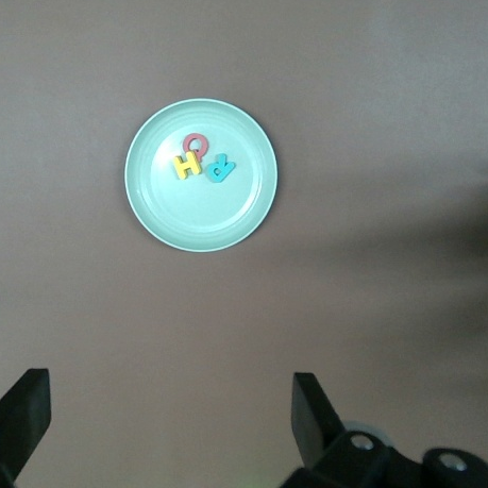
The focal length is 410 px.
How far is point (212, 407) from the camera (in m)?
0.63
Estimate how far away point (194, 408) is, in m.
0.63
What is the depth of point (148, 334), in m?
0.61
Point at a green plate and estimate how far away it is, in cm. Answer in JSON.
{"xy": [205, 221], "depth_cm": 56.8}
